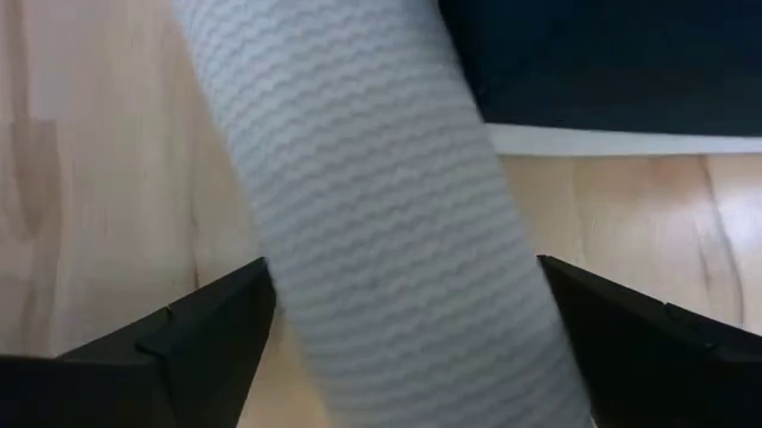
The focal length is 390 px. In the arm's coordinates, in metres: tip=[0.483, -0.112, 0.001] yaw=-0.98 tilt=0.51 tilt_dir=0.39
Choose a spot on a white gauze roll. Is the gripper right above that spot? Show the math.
White gauze roll: pixel (381, 214)
Where the gripper would land: (416, 279)
Gap right in the picture ≈ -0.014 m
Gap up in the picture ≈ 0.013 m
Picture right, in the arm's axes = (cos(yaw), sin(yaw)) = (cos(-0.98), sin(-0.98)) = (0.557, -0.830)
Picture up, in the arm's axes = (-sin(yaw), cos(yaw)) = (0.830, 0.557)
Move = gap right × picture right + gap up × picture up = -0.014 × (0.557, -0.830) + 0.013 × (0.830, 0.557) = (0.003, 0.019) m
Target = tip + move = (0.483, -0.112) + (0.003, 0.019) = (0.486, -0.093) m
Length of the move = √(0.003² + 0.019²) = 0.019 m
Lined up (within 0.02 m)? 0.019 < 0.02, so yes
